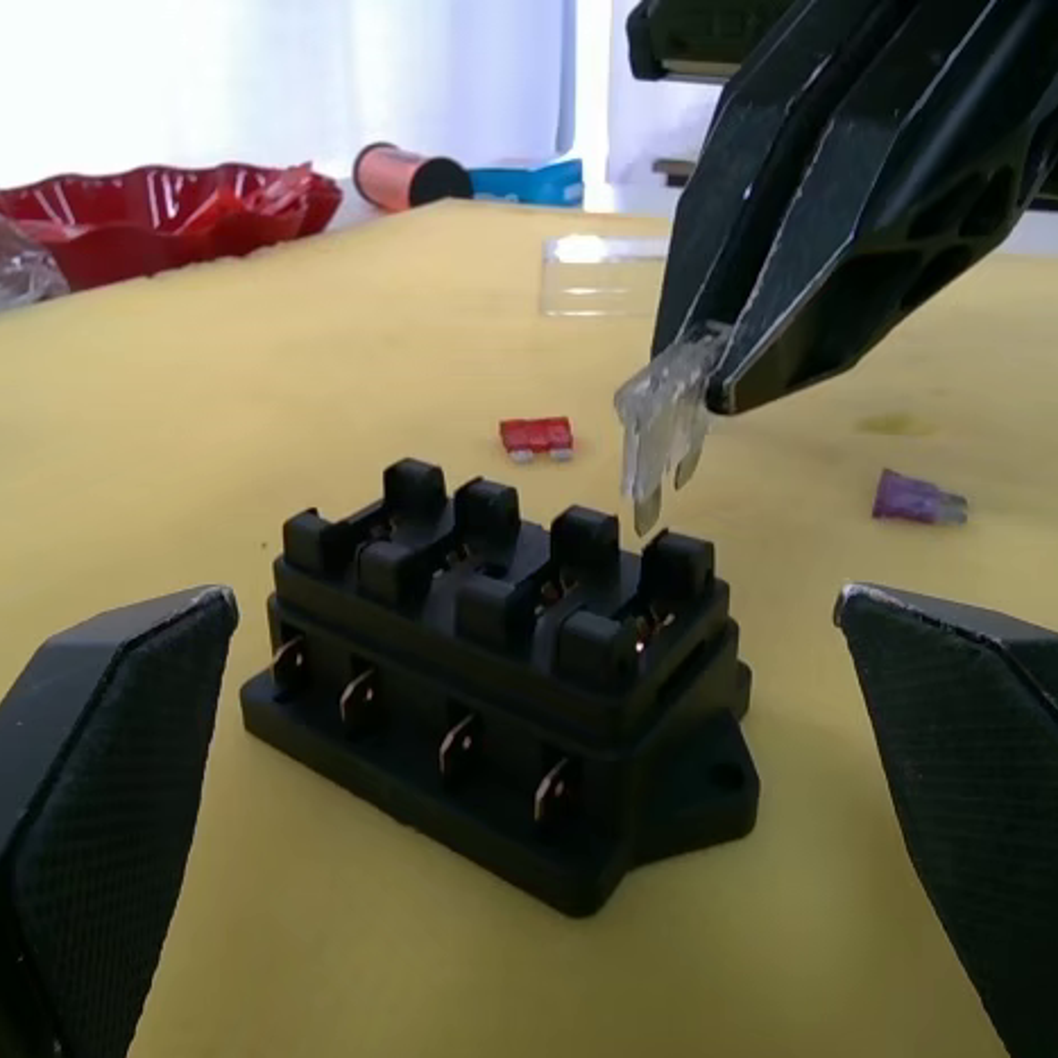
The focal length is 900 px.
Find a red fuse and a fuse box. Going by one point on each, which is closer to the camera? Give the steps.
Red fuse: at (533, 438), depth ≈ 23.6 cm
Fuse box: at (501, 701), depth ≈ 11.9 cm
Compare the depths: 11.9 < 23.6
Answer: fuse box
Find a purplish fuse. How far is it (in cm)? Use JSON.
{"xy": [918, 497], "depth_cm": 20.4}
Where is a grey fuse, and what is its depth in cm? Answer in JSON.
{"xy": [664, 427], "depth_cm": 9.9}
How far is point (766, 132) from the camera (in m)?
0.098
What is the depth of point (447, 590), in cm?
13.1
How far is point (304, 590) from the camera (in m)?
0.139
